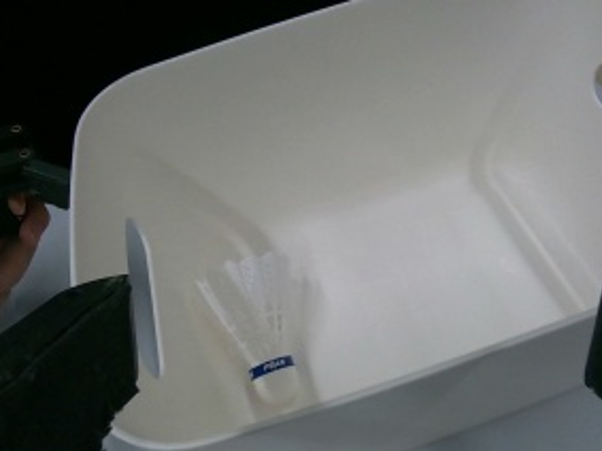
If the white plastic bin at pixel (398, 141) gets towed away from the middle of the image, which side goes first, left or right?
right

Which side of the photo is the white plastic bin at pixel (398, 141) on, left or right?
right

